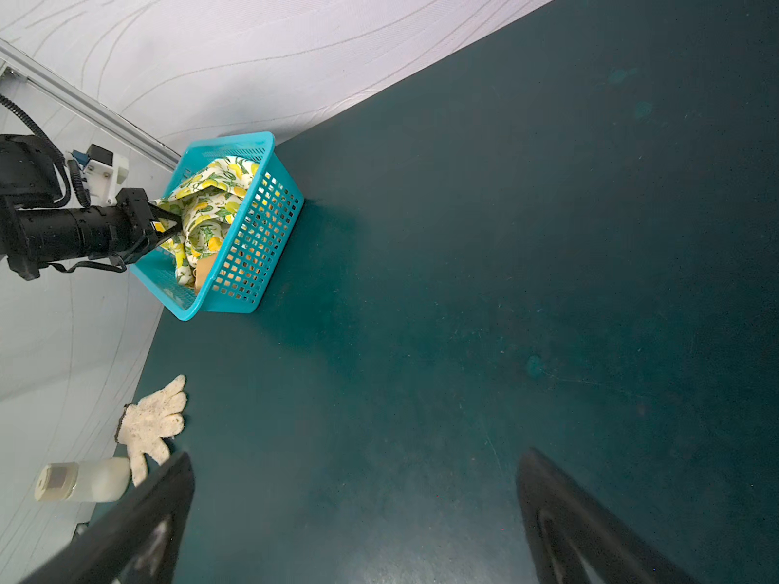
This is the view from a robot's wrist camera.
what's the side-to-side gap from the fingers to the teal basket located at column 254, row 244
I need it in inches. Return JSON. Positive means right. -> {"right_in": -5.3}
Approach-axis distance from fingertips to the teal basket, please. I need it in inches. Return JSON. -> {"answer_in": 14.8}
